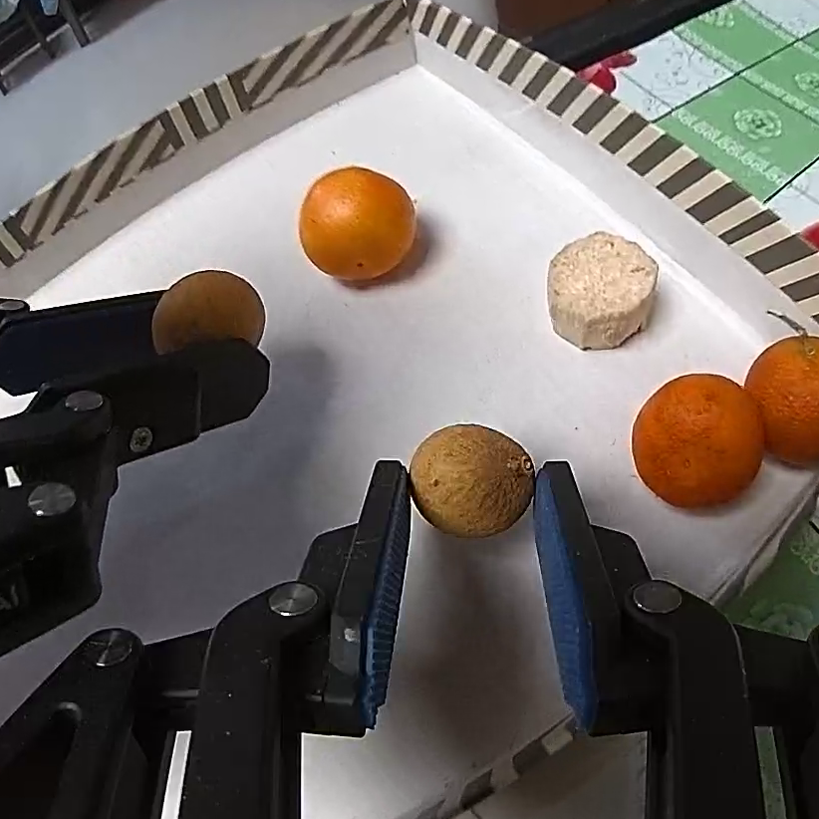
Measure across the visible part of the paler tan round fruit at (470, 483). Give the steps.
Physical size ≈ 2.3 cm
Edge pixels: (466, 539), (475, 423)
Apparent size = √((475 - 466)² + (539 - 423)²) = 116 px
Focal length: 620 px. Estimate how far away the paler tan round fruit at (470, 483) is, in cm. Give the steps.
Distance = focal length × physical size / apparent size = 620 × 2.3 / 116 = 12.3 cm
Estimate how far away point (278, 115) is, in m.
0.23
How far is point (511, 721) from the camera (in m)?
0.12
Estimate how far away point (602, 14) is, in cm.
28.1
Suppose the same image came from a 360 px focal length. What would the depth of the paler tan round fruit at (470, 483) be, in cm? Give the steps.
Distance = focal length × physical size / apparent size = 360 × 2.3 / 116 = 7.1 cm
